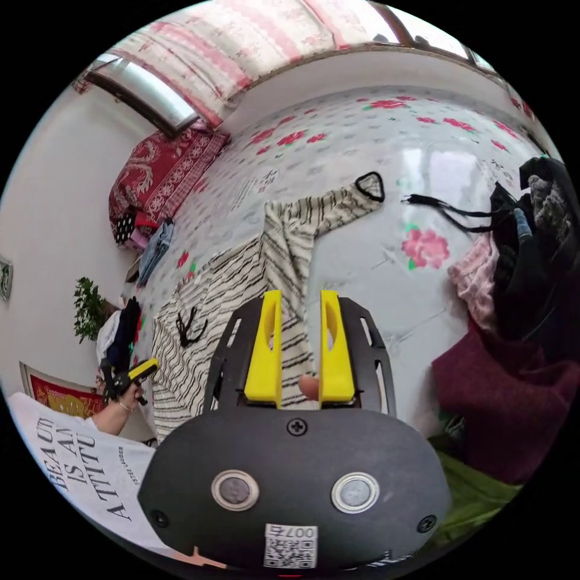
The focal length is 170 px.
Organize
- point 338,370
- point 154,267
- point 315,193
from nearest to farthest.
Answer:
point 338,370 → point 315,193 → point 154,267

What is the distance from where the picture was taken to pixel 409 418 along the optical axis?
194mm

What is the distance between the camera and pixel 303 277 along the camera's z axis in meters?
0.358

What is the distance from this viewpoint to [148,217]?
104.8 centimetres

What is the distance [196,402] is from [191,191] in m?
1.634

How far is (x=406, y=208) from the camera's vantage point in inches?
12.59

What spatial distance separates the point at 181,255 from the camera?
792mm

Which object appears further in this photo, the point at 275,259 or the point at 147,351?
the point at 147,351

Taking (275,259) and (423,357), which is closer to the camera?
(423,357)

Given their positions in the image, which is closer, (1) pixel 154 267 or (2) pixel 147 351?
(2) pixel 147 351

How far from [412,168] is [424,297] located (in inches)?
16.15

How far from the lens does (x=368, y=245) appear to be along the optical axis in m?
0.337

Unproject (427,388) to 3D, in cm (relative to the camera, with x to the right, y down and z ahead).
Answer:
(22.9, 15.3, 20.0)

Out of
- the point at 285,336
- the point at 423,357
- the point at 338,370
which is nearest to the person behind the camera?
the point at 338,370

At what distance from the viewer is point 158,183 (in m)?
1.038

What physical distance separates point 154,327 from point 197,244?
45.0cm

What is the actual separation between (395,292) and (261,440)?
0.321m

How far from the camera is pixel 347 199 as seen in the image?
390 millimetres

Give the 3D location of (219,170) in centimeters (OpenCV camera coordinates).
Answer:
(-54.9, -98.9, 108.6)

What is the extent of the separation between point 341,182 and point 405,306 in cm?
40.3

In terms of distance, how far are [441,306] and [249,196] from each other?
2.506ft

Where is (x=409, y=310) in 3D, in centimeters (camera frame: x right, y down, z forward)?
(21.5, 2.8, 25.8)

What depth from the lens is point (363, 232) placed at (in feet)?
1.158
